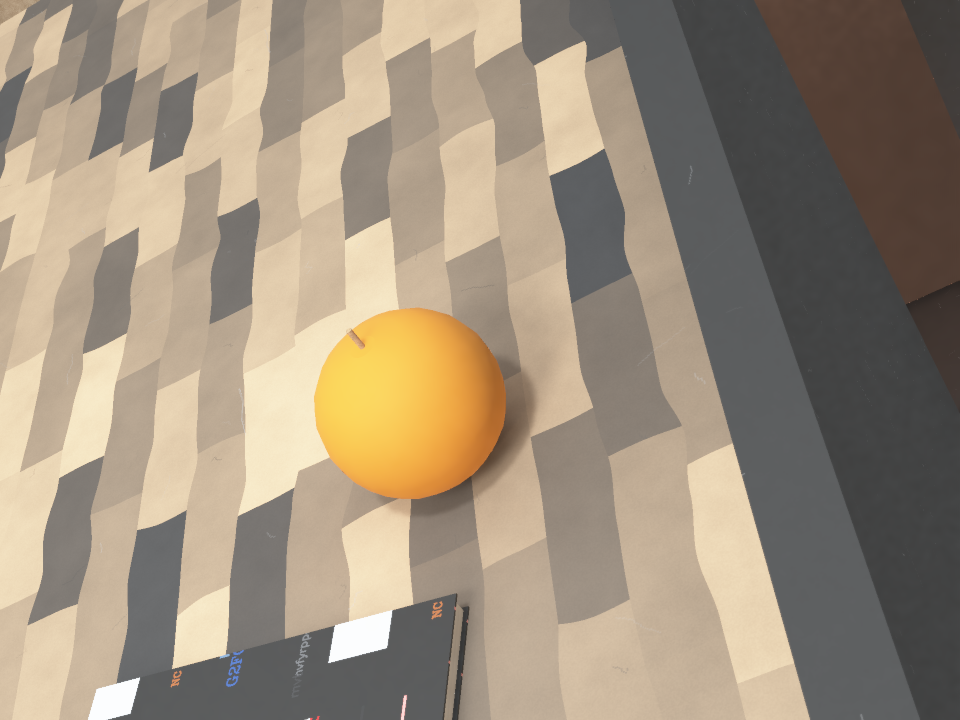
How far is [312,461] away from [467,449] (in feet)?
0.39

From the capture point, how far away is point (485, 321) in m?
0.69

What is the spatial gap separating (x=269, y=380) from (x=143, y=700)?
0.18m

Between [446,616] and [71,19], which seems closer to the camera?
[446,616]

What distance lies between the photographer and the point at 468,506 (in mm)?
618

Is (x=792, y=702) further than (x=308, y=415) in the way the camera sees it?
No

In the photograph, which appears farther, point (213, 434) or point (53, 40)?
point (53, 40)

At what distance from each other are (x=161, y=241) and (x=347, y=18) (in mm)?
195

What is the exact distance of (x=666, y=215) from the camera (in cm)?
67.6

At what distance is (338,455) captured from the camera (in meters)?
0.60

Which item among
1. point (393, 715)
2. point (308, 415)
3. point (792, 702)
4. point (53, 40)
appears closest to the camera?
point (792, 702)

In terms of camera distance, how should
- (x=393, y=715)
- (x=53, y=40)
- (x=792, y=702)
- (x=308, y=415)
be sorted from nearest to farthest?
(x=792, y=702), (x=393, y=715), (x=308, y=415), (x=53, y=40)

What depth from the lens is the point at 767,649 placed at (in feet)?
1.64

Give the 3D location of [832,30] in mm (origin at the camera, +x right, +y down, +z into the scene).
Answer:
(377, -352, 1621)

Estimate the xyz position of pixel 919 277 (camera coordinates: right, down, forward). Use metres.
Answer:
(0.538, -0.101, 1.858)

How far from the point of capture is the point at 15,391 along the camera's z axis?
0.88m

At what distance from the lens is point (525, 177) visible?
753 mm

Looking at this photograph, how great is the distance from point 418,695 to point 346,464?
10.0 cm

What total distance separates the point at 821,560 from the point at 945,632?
0.350 feet

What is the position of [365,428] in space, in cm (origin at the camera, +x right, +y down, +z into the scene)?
(-4.4, 2.6, 58.7)

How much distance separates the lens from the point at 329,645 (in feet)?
1.94

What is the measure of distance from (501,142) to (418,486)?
0.25m

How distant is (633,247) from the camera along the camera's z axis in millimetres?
673
